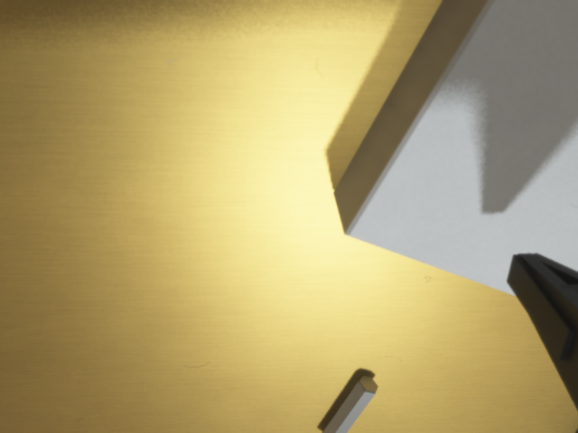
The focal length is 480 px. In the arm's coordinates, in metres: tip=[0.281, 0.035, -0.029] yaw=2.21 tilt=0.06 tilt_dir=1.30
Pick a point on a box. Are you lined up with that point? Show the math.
Box: pixel (529, 142)
Where the gripper would land: (245, 197)
Gap right in the image ≈ 0.060 m
Gap up in the image ≈ 0.022 m
Image right, in the arm's axes = (cos(yaw), sin(yaw)) = (cos(2.21), sin(2.21)) = (-0.597, 0.803)
Image up, in the arm's axes = (-sin(yaw), cos(yaw)) = (-0.803, -0.597)
Move = gap right × image right + gap up × image up = 0.060 × (-0.597, 0.803) + 0.022 × (-0.803, -0.597) = (-0.053, 0.035) m
Goal = tip + move = (0.281, 0.035) + (-0.053, 0.035) = (0.228, 0.070) m
Length of the move = √((-0.053)² + 0.035²) = 0.064 m
Lined up (within 0.02 m)? 0.064 ≥ 0.02, so no
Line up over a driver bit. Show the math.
Driver bit: pixel (352, 406)
Where the gripper would land: (245, 197)
Gap right in the image ≈ 0.030 m
Gap up in the image ≈ -0.080 m
Image right, in the arm's axes = (cos(yaw), sin(yaw)) = (cos(2.21), sin(2.21)) = (-0.597, 0.803)
Image up, in the arm's axes = (-sin(yaw), cos(yaw)) = (-0.803, -0.597)
Move = gap right × image right + gap up × image up = 0.030 × (-0.597, 0.803) + (-0.080) × (-0.803, -0.597) = (0.046, 0.072) m
Goal = tip + move = (0.281, 0.035) + (0.046, 0.072) = (0.327, 0.107) m
Length of the move = √(0.046² + 0.072²) = 0.085 m
Lined up already (within 0.02 m)? 0.085 ≥ 0.02, so no
